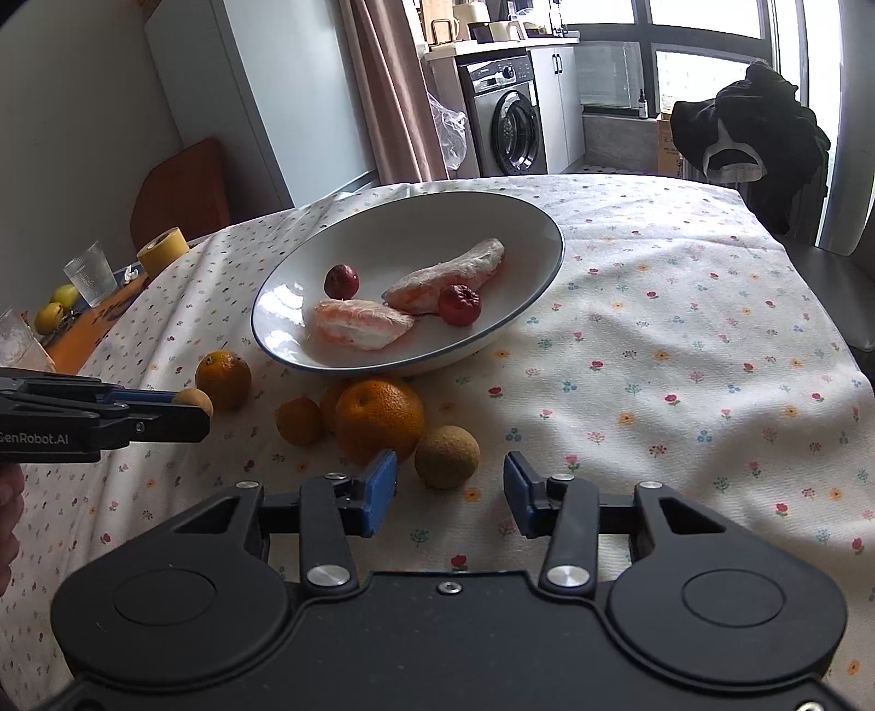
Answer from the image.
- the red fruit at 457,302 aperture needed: 25 millimeters
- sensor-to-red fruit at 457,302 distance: 231 millimeters
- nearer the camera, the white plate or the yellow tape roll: the white plate
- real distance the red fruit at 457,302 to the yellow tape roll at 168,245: 499 millimeters
